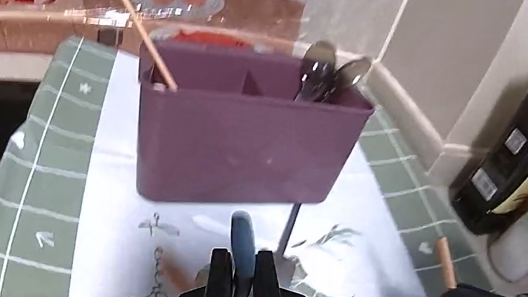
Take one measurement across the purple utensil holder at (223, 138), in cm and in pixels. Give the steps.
Physical span ≈ 13.1 cm
Edge pixels: (252, 202), (256, 52)
Apparent span = √((256 - 252)² + (202 - 52)²) = 150 px
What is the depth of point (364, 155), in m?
0.429
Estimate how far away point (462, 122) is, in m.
0.389
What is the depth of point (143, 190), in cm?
30.0
